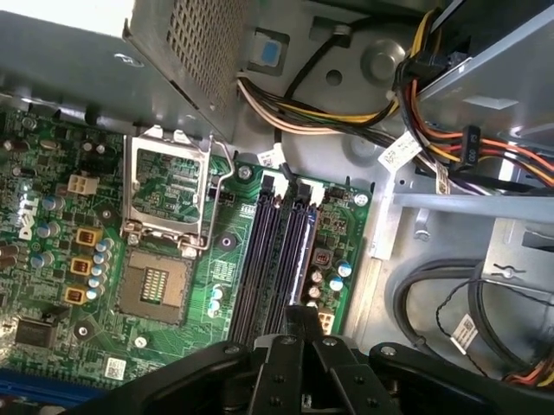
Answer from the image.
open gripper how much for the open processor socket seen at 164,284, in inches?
Roughly 1.6in
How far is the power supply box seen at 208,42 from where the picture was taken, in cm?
Roughly 11.9cm
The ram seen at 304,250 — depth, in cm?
Roughly 18.8cm
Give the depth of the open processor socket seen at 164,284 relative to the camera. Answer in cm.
Roughly 21.1cm
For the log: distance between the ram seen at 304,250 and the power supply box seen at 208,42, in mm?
Roughly 113mm
